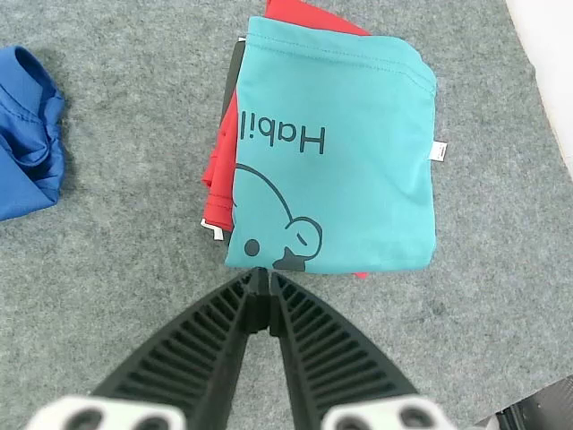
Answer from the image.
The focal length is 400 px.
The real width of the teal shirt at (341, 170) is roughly 13.6 centimetres.
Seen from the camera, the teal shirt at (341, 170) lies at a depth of 27.8 centimetres.
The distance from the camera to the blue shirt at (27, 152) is 26.7 centimetres.
